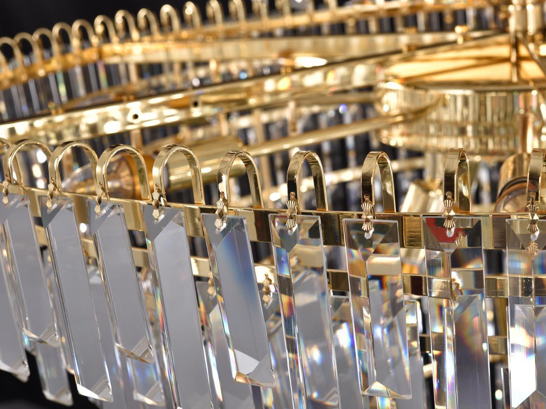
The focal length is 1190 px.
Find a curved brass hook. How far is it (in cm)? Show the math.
Pixel: (537, 187)
Edge pixels: (533, 233), (540, 148)
Span in pixels = √((540 - 533)² + (233 - 148)²) = 85 px
Actual span ≈ 4.4 cm
Distance = focal length · actual span / span in pixels = 1190 · 4.4 / 85 = 61.6 cm
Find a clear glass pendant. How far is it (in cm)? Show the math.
Pixel: (75, 297)
Edge pixels: (54, 198), (98, 399)
Span in pixels = √((98 - 54)² + (399 - 198)²) = 206 px
Actual span ≈ 12.4 cm
Distance = focal length · actual span / span in pixels = 1190 · 12.4 / 206 = 71.6 cm
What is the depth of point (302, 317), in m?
0.657
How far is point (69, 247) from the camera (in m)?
0.698
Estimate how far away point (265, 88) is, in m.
0.938
